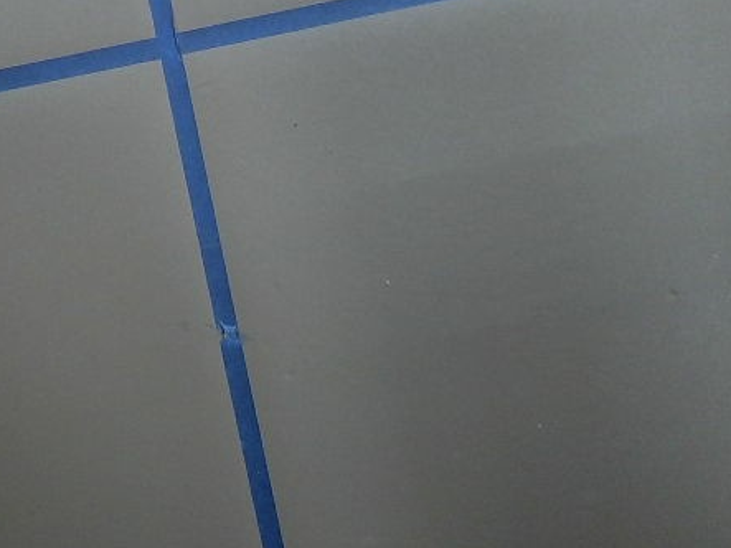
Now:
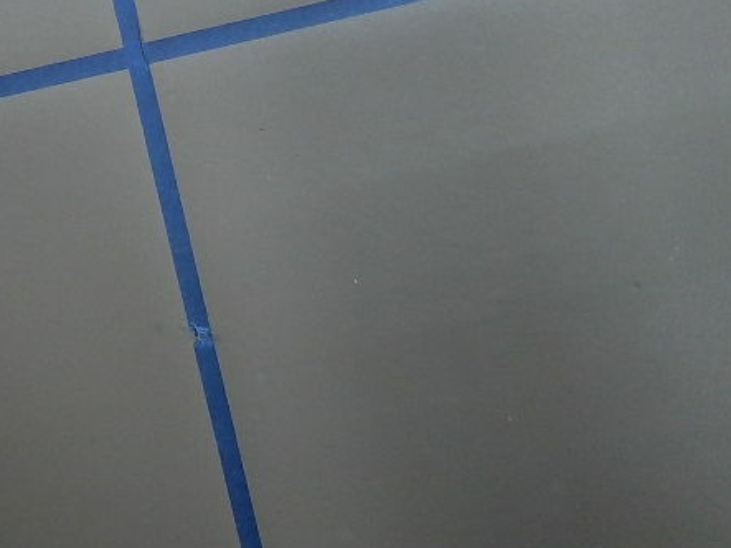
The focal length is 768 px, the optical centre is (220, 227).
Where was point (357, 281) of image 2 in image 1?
[389, 282]
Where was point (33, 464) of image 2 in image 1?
[54, 461]
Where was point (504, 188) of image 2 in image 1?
[542, 192]
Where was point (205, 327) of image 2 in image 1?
[232, 326]
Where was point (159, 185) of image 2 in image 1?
[189, 180]
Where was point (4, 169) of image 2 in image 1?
[30, 159]
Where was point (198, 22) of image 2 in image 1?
[234, 12]
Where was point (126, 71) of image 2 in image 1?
[158, 62]
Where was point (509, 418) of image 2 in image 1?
[539, 425]
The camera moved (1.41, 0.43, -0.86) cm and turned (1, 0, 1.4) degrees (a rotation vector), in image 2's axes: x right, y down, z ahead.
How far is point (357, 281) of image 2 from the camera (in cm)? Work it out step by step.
Match in image 1: (389, 282)
Lens distortion: small
Corrected for the turn = (389, 282) rotated by (-1, 0, -1.4) degrees = (391, 291)
Shift in x = 391 - 357 = 34 px
Pixels from centre = 391 - 220 = 171 px
Depth = (focal length · move right - pixels from centre · move ahead) / shift = (768 · 1.41 - 171 · (-0.86)) / 34 = (1082.88 - (-147.06)) / 34 = 1229.94 / 34 = 36.2 cm
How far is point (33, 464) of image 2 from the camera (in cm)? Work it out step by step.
Match in image 1: (54, 461)
Lens distortion: small
Corrected for the turn = (54, 461) rotated by (-1, 0, -1.4) degrees = (59, 480)
Shift in x = 59 - 33 = 26 px
Pixels from centre = 59 - 220 = -161 px
Depth = (focal length · move right - pixels from centre · move ahead) / shift = (768 · 1.41 - (-161) · (-0.86)) / 26 = (1082.88 - 138.46) / 26 = 944.42 / 26 = 36.3 cm
